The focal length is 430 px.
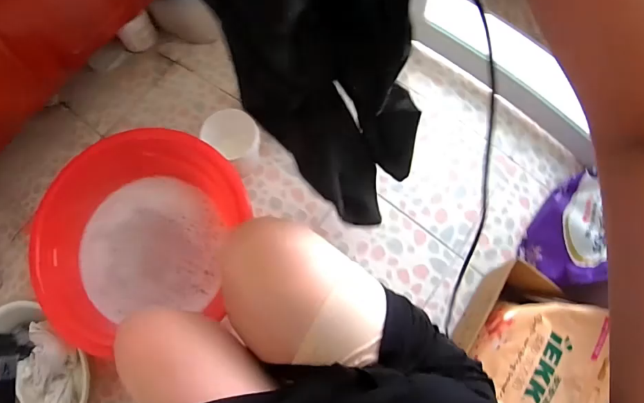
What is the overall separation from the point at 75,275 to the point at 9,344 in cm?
61.0

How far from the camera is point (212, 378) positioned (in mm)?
441

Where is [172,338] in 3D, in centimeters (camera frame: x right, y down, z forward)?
(-17.5, 16.9, 47.5)

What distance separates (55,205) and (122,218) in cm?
16.7

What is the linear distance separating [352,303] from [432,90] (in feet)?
2.558

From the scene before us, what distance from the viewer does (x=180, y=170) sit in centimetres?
82.1

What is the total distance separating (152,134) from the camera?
2.623 feet

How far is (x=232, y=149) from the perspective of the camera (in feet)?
3.115

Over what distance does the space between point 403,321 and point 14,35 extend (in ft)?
2.644

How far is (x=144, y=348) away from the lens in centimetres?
46.4

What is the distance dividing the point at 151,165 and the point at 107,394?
527mm

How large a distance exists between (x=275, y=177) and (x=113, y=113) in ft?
1.673

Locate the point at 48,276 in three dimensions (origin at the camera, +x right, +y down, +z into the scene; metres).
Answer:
(-0.571, 0.167, 0.754)

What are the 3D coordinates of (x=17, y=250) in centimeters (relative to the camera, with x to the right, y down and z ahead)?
(-80.4, 13.9, 92.1)

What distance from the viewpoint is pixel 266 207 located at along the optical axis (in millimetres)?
996

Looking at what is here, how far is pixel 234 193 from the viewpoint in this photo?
81.8cm

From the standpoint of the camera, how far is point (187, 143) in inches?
31.64

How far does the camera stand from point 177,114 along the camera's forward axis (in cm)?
109.4
